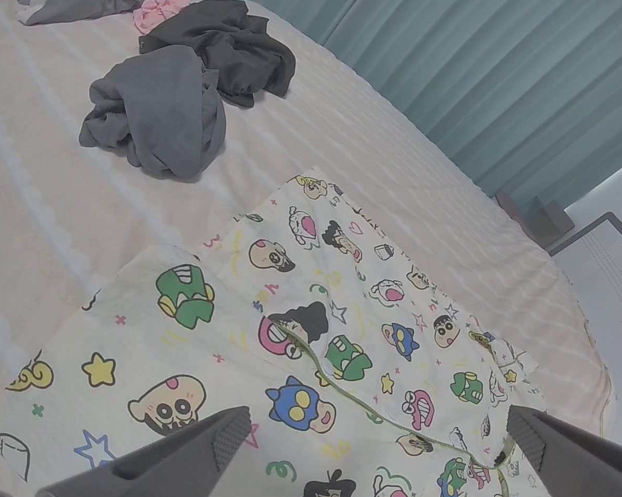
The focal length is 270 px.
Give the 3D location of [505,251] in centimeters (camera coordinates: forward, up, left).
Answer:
(68.3, 0.0, -57.4)

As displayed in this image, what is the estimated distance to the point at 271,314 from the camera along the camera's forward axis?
0.231 metres

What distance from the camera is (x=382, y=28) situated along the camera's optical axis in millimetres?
1170

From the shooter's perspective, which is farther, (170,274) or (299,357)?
(299,357)

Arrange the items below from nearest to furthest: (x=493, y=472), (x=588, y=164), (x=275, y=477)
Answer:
1. (x=275, y=477)
2. (x=493, y=472)
3. (x=588, y=164)

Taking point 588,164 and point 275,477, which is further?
point 588,164

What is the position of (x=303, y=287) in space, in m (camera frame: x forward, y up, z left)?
(0.255, -0.036, 0.008)

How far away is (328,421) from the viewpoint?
19.3 cm

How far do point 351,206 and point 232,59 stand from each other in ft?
0.954

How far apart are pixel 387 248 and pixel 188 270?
27.1 centimetres

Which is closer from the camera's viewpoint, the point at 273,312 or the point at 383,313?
the point at 273,312

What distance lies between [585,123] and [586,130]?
3.8cm

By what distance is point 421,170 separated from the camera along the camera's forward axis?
0.717 meters

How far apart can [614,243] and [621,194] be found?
383 millimetres

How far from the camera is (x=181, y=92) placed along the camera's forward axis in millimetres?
260

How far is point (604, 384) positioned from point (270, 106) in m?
0.963

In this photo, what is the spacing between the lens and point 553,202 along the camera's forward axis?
1220mm

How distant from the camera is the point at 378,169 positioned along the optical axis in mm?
555

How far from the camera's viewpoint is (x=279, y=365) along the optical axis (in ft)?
0.670

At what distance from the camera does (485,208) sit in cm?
90.7

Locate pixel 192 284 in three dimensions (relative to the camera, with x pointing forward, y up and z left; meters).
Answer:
(0.192, -0.024, 0.085)

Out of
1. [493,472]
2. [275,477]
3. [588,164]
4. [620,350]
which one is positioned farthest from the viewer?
[588,164]

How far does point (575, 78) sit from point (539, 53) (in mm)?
234
